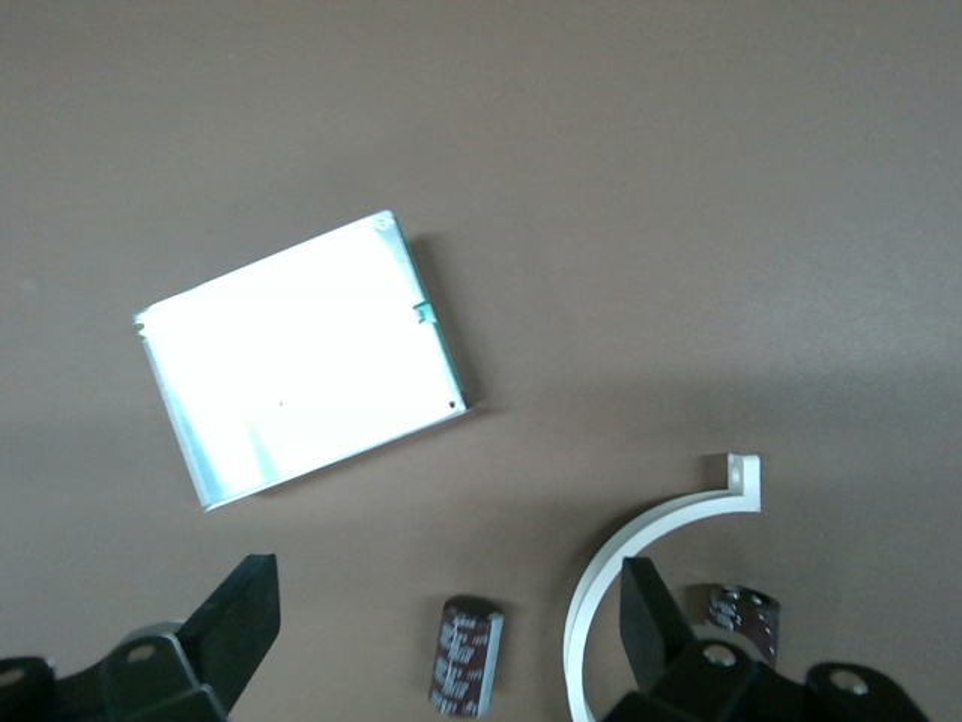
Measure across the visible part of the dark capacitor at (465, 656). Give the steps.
Real size ~ 2.8 cm
Endpoints: (436, 652), (496, 662)
Apparent size = sqrt((496 - 436)**2 + (662 - 652)**2) = 61 px
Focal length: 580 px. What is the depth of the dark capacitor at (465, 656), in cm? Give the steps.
Depth = focal length * real size / apparent size = 580 * 2.8 / 61 = 26.6 cm
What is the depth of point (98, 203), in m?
0.313
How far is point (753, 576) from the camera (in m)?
0.287
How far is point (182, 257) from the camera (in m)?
0.309
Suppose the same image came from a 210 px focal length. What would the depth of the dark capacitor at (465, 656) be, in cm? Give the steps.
Depth = focal length * real size / apparent size = 210 * 2.8 / 61 = 9.6 cm
